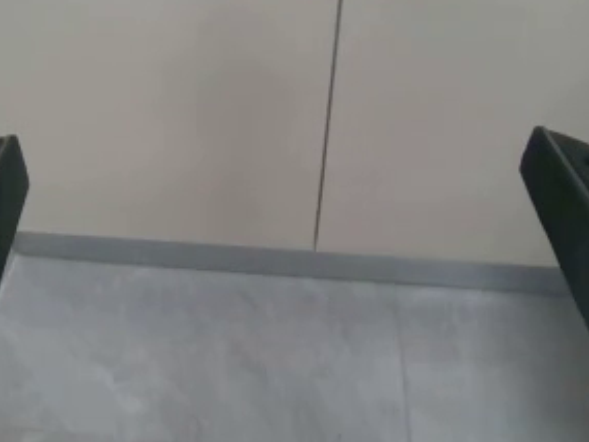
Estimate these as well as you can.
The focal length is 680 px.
Q: distance camera the cabinet doors at pixel (187, 13)
(Unit: centimetres)
A: 67.3 cm
Q: distance camera the surface at (251, 21)
(Unit: centimetres)
A: 68.1 cm
Q: distance camera the surface at (211, 405)
(Unit: centimetres)
A: 88.2 cm
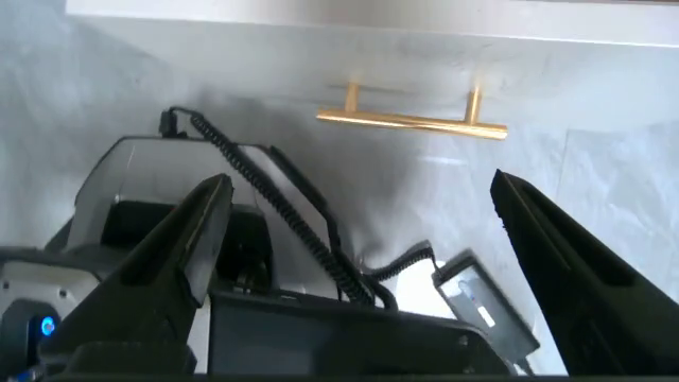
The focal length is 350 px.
Q: distance camera the surface at (260, 189)
(Unit: centimetres)
A: 52.9 cm
Q: distance camera the surface at (19, 313)
(Unit: centimetres)
A: 32.1 cm
Q: distance camera the surface at (412, 144)
(Unit: centimetres)
A: 72.2 cm
